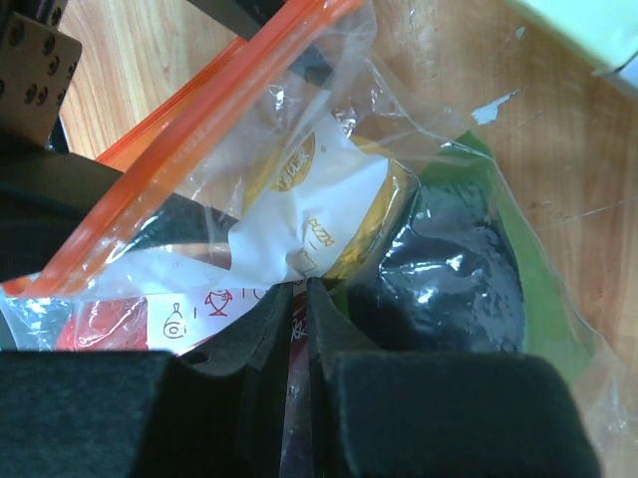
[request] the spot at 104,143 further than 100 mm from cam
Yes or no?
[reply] yes
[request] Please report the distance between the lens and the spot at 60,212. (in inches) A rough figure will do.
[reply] 4 in
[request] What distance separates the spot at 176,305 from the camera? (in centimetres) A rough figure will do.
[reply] 14 cm
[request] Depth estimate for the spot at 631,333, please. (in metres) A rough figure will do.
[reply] 0.16 m
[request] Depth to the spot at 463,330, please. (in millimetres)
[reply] 111 mm
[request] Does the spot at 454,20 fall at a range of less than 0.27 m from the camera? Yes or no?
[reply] yes
